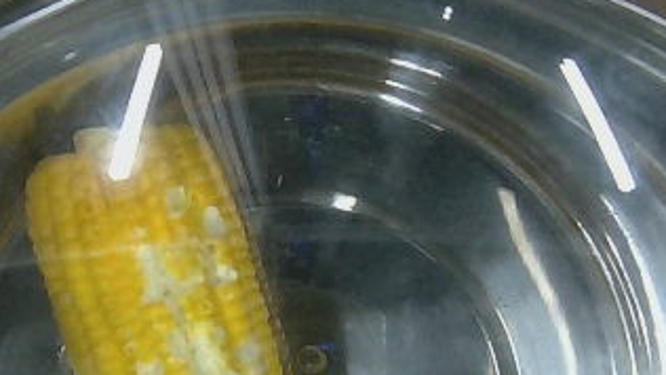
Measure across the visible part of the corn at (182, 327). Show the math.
Real size ≈ 5.0 cm
Endpoints: (69, 366), (264, 299)
Size in pixels = √((264 − 69)² + (366 − 299)²) = 206 px
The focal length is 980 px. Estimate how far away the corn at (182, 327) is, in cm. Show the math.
Distance from the camera = focal length × real size ÷ size in pixels = 980 × 5.0 ÷ 206 = 23.8 cm
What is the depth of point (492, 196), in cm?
25.9
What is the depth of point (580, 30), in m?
0.195
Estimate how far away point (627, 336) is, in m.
0.257
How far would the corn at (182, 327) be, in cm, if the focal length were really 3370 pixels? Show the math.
Distance from the camera = focal length × real size ÷ size in pixels = 3370 × 5.0 ÷ 206 = 81.8 cm
